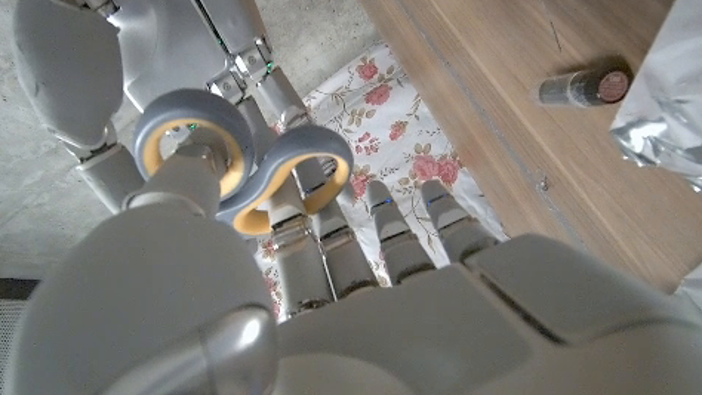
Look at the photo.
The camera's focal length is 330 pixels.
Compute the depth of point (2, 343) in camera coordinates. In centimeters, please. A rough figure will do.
99 cm.
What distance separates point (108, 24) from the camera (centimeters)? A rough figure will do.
14 cm.
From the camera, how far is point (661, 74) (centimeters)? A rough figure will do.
16 cm.
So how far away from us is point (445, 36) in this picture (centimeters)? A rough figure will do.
43 cm.
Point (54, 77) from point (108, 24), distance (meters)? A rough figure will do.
0.03 m.
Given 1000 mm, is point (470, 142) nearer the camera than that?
Yes.
